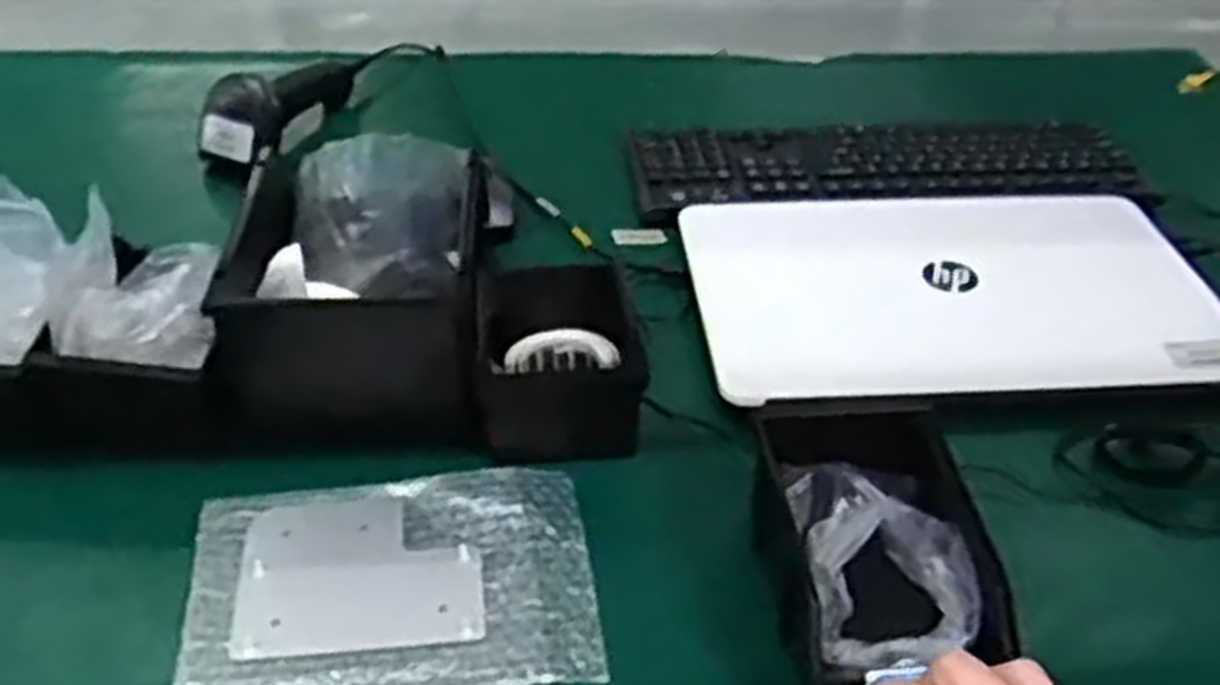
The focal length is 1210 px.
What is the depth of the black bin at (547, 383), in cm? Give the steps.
Edges: (563, 265), (562, 460)
Actual size: about 12.8 cm
Apparent size = sqrt((563 - 562)^2 + (460 - 265)^2) = 195 px
Depth = focal length * actual size / apparent size = 1210 * 12.8 / 195 = 79.4 cm
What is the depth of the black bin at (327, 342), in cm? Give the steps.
Edges: (278, 155), (278, 441)
Actual size: about 18.8 cm
Apparent size = 441 - 155 = 286 px
Depth = focal length * actual size / apparent size = 1210 * 18.8 / 286 = 79.5 cm
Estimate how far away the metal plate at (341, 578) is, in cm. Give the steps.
Edges: (236, 585), (482, 565)
Actual size: about 13.9 cm
Apparent size = sqrt((482 - 236)^2 + (585 - 565)^2) = 247 px
Depth = focal length * actual size / apparent size = 1210 * 13.9 / 247 = 68.1 cm
